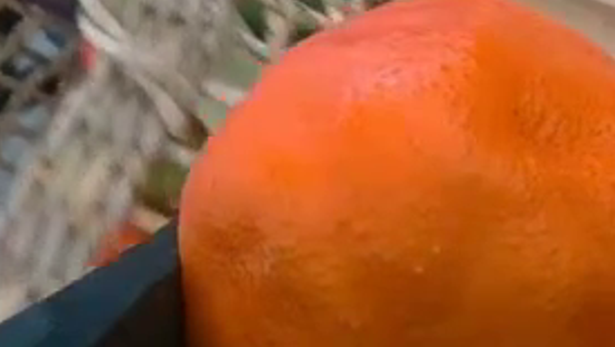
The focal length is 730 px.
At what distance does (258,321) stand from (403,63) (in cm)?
3.3

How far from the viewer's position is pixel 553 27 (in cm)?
8.7

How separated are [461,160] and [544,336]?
0.067 ft

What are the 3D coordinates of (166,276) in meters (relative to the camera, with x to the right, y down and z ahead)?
(-0.016, 0.012, 0.085)

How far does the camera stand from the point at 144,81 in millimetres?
211

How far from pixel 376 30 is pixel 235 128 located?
0.069 ft

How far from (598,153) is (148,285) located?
2.03 inches

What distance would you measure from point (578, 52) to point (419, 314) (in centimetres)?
3.7

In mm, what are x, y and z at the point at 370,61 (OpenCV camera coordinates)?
(7, -13, 82)

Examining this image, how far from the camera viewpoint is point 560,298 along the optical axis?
7.5cm

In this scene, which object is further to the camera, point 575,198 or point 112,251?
point 112,251

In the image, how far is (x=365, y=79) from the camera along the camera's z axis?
8.1 cm

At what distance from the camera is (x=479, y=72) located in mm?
79

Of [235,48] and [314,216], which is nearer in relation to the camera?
[314,216]

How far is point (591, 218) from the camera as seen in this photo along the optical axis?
0.249 feet

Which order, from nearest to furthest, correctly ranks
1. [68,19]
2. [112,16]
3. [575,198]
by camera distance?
[575,198], [112,16], [68,19]

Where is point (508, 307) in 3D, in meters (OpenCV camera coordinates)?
(0.021, 0.014, 0.075)

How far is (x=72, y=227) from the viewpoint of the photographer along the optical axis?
0.21 metres

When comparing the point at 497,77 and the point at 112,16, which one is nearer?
the point at 497,77

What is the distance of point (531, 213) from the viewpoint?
7.5 cm

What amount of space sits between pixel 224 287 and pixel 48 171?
0.14 meters

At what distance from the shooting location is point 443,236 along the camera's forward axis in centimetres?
7.5

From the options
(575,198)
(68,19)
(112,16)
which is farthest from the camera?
(68,19)
